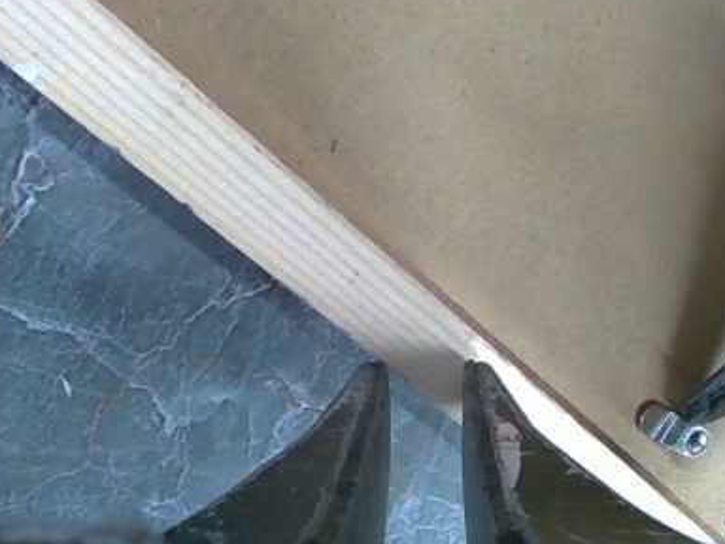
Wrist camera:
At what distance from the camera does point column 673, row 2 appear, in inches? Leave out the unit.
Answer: 6
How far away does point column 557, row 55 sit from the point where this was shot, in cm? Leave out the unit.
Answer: 15
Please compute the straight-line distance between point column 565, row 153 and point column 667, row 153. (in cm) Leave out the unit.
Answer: 2
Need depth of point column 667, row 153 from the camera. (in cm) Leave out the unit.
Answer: 16
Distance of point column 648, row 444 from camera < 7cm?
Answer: No.
